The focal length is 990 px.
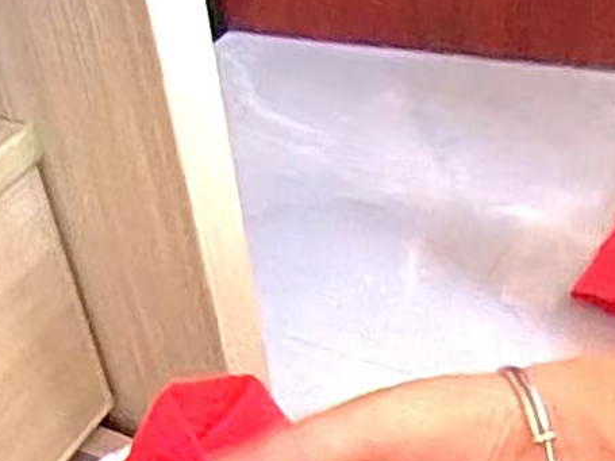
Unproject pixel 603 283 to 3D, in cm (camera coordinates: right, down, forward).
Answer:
(29.7, 5.3, 98.9)

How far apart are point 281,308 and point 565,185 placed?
15.78 inches

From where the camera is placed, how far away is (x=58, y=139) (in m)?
0.476

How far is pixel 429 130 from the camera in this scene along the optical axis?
50.88 inches

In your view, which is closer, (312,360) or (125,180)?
(125,180)

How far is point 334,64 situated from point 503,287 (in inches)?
21.37

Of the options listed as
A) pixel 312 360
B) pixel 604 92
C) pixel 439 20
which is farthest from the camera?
pixel 439 20

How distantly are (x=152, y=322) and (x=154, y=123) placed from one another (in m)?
0.143

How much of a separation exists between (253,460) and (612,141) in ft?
3.431

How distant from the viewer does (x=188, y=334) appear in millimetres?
535

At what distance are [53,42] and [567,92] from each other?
990 millimetres

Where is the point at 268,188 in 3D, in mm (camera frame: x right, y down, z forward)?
(-48, -51, 1207)

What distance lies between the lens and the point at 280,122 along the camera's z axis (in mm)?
1351

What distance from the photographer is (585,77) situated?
133.1cm

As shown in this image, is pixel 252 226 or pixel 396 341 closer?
pixel 396 341

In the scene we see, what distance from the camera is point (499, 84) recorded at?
134.7 centimetres

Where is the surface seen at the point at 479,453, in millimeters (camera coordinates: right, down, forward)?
(56, 72, 321)

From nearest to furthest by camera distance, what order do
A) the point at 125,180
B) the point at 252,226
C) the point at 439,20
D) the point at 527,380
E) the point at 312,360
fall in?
the point at 527,380 → the point at 125,180 → the point at 312,360 → the point at 252,226 → the point at 439,20

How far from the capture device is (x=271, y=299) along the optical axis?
1.052m

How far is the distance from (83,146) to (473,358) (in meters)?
0.647

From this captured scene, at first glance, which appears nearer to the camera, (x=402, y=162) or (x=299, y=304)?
(x=299, y=304)

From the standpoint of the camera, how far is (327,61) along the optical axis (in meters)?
1.499

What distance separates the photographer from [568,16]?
1531 mm
